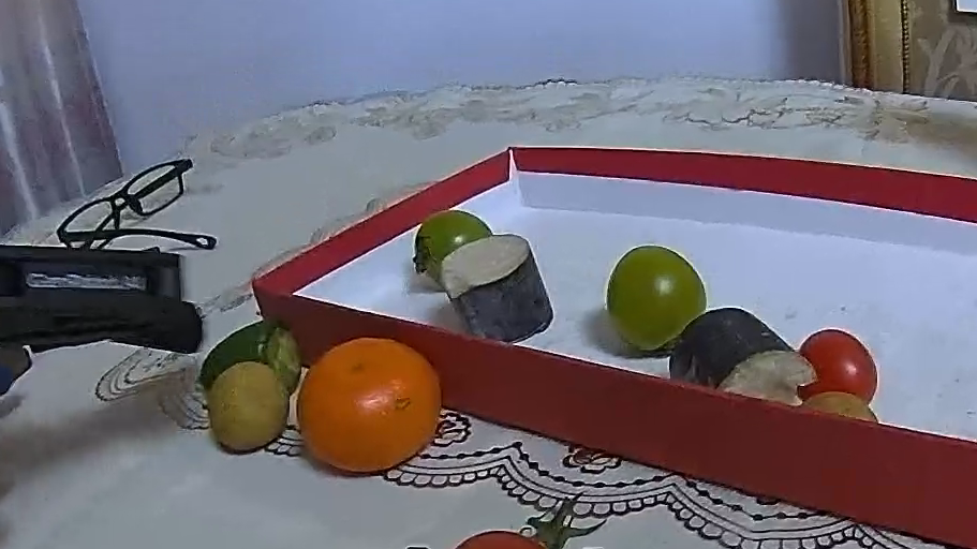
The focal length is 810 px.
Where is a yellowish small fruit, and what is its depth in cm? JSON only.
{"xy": [247, 400], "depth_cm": 26.4}
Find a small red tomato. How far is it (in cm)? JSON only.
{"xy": [843, 366], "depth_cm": 21.9}
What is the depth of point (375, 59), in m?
1.100
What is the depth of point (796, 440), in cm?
18.8
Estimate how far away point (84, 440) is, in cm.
29.6
